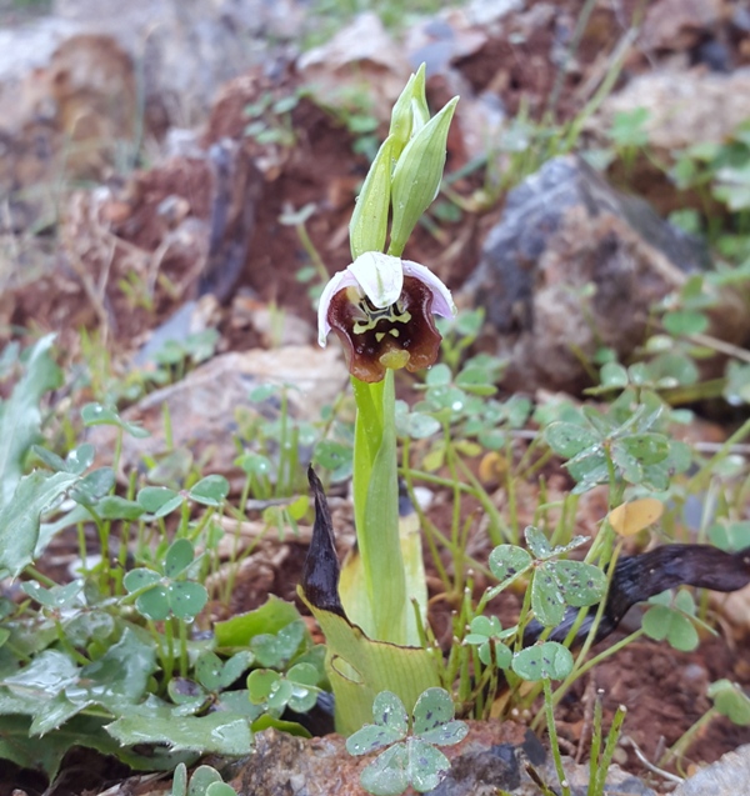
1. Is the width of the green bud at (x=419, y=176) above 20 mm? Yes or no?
no
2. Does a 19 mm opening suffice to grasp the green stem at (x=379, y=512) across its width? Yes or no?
yes
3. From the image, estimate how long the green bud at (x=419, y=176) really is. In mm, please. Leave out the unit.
30
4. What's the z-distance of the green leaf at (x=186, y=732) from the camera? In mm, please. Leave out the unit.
201
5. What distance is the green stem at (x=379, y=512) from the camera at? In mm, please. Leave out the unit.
213
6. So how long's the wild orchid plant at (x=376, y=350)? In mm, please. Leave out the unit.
117
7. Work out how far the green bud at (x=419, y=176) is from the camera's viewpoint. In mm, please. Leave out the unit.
207
